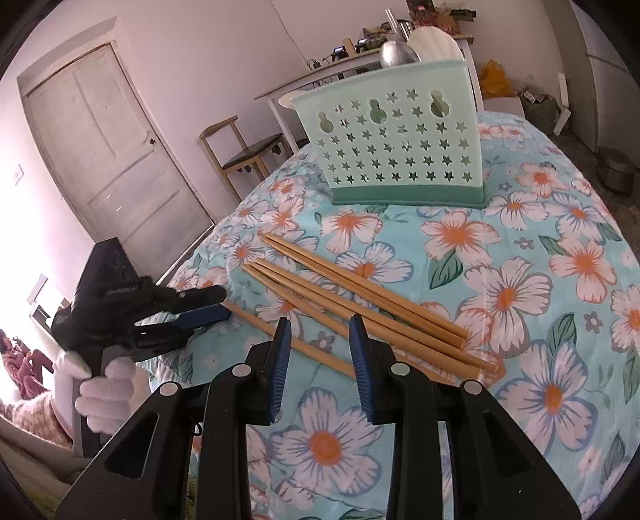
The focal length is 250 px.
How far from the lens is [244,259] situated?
27.6cm

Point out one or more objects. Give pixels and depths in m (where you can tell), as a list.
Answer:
- mint green utensil basket (394, 132): 0.198 m
- cluttered white side table (360, 64): 0.827 m
- door (108, 148)
- wooden chair (244, 152)
- floral cloth (520, 280): 0.127 m

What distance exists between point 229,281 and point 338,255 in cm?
12.3

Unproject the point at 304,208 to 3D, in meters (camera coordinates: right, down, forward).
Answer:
(-0.016, -0.069, 0.297)

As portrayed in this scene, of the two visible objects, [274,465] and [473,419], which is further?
[274,465]

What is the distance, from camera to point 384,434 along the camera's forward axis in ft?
0.335

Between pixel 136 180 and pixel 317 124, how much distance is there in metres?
1.757

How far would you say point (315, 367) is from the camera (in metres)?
0.149

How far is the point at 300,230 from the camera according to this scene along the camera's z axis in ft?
0.910

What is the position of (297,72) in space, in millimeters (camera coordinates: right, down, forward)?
(-199, -1965, 1948)

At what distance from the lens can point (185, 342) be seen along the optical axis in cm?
21.5

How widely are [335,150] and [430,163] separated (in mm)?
103

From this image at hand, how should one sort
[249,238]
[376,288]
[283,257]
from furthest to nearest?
[249,238] → [283,257] → [376,288]

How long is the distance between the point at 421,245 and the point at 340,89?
162 millimetres

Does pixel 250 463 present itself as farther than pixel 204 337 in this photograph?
No

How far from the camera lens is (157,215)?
1.515 meters

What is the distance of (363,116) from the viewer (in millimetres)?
200

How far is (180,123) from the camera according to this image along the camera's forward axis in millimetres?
1322
